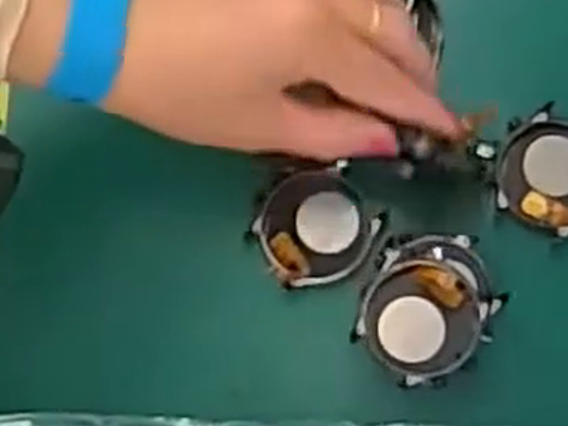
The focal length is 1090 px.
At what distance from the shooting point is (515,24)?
0.520 meters

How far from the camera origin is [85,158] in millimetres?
472

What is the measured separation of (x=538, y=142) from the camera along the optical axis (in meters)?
0.437

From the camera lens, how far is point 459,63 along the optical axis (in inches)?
20.92

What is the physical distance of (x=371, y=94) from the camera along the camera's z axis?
385mm

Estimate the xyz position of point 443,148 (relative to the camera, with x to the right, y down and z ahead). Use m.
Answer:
(0.059, -0.024, 0.400)

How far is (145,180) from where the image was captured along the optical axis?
18.48 inches

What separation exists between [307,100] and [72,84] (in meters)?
0.081

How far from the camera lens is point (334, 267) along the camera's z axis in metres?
0.432

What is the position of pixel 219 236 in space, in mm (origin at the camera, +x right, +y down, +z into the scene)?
(-27, 10, 461)

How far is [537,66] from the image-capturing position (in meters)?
0.528

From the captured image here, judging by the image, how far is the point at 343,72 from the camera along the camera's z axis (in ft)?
1.234

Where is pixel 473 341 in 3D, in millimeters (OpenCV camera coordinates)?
(71, 48, 408)

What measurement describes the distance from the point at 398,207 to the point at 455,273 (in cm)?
4.5
